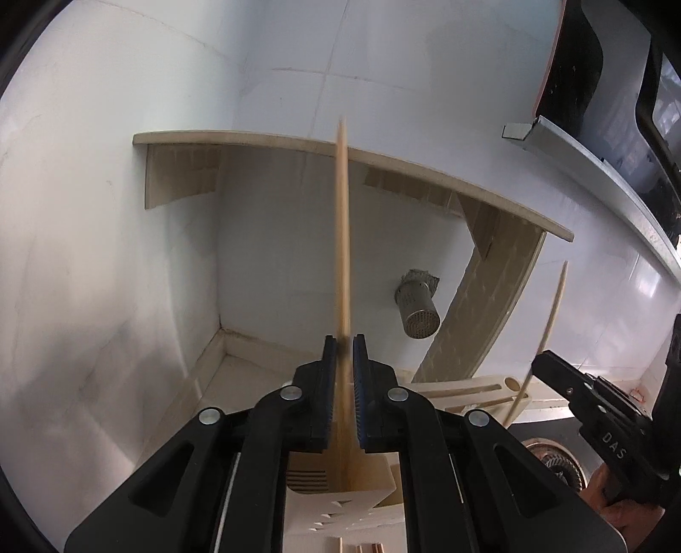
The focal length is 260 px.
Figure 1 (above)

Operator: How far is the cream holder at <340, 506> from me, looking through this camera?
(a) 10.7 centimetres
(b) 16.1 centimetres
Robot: (a) 10.7 centimetres
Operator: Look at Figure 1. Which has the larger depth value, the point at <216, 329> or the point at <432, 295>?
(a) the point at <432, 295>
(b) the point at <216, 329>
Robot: (b) the point at <216, 329>
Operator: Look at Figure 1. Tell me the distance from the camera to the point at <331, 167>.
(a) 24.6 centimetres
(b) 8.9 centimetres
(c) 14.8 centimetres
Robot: (a) 24.6 centimetres
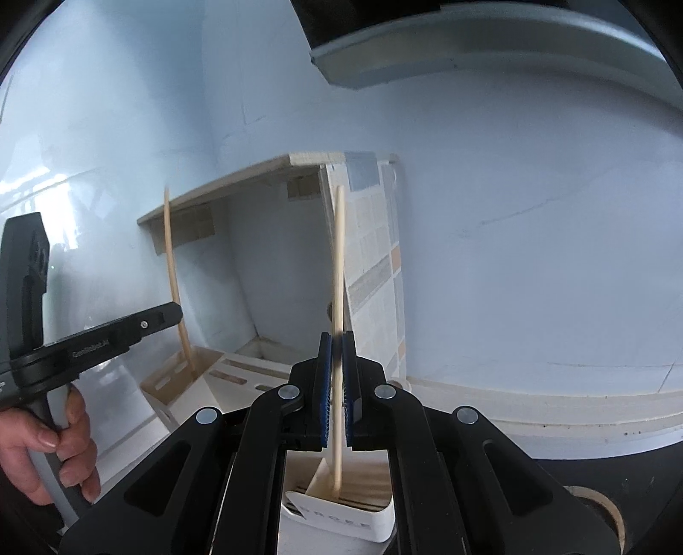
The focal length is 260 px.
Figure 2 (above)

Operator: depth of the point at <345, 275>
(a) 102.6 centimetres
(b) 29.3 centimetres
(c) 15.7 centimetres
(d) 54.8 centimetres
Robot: (c) 15.7 centimetres
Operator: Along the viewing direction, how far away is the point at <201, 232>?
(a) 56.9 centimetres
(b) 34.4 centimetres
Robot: (b) 34.4 centimetres
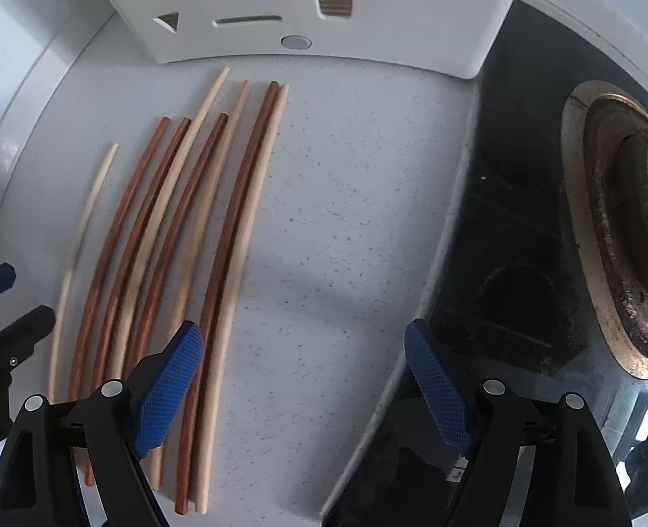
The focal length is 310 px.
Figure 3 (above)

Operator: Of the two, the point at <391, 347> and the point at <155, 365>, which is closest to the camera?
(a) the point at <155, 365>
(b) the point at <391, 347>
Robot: (a) the point at <155, 365>
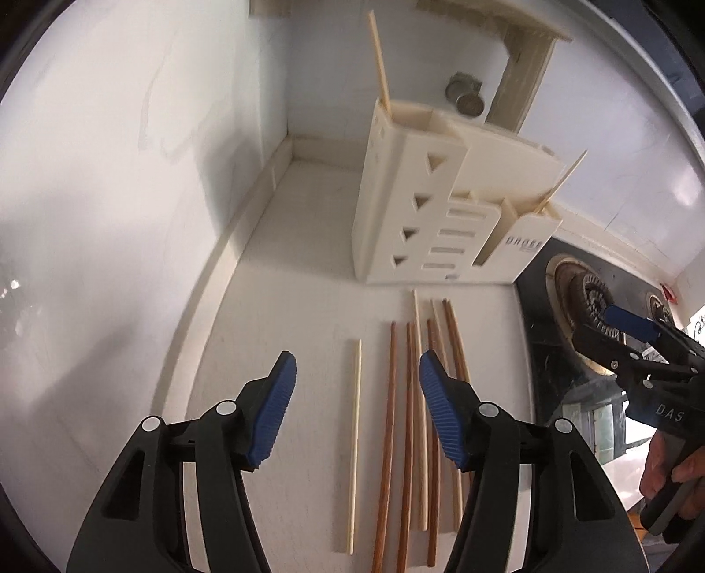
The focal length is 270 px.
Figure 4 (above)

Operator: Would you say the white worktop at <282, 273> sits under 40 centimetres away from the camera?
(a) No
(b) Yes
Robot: (b) Yes
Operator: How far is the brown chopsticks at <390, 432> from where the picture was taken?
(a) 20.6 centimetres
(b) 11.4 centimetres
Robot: (a) 20.6 centimetres
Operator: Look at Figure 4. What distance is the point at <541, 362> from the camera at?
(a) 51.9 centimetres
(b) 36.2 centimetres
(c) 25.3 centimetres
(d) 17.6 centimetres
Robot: (c) 25.3 centimetres
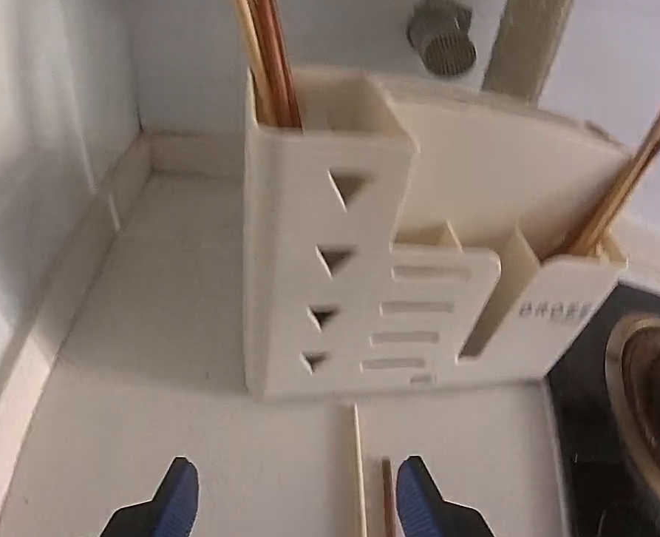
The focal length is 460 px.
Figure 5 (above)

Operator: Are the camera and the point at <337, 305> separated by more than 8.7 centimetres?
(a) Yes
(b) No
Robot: (a) Yes
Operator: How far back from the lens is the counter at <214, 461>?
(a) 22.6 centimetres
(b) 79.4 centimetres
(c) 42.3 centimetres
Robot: (a) 22.6 centimetres
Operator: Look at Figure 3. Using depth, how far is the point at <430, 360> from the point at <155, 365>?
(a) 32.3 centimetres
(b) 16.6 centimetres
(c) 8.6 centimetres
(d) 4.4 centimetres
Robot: (c) 8.6 centimetres
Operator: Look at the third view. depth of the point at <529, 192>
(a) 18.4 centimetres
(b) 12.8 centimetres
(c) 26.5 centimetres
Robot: (b) 12.8 centimetres
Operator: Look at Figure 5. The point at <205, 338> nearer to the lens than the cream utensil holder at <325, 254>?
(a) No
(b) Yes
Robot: (a) No
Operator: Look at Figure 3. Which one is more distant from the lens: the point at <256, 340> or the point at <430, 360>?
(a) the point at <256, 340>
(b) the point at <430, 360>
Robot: (a) the point at <256, 340>
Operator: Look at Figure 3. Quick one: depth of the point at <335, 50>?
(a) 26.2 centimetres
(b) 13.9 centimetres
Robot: (b) 13.9 centimetres
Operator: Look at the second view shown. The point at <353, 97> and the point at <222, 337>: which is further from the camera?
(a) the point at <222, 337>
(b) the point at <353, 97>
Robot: (a) the point at <222, 337>
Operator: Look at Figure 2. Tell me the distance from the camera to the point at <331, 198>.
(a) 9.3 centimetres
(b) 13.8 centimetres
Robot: (b) 13.8 centimetres
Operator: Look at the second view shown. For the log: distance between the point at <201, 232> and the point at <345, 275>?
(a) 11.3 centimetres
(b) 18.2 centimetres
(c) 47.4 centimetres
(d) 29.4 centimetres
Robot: (d) 29.4 centimetres
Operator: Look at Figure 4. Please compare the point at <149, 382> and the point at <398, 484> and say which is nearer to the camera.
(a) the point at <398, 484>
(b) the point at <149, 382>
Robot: (b) the point at <149, 382>
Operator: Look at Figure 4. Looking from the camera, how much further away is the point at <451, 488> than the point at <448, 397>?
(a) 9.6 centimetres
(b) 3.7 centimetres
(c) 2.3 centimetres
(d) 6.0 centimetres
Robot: (a) 9.6 centimetres
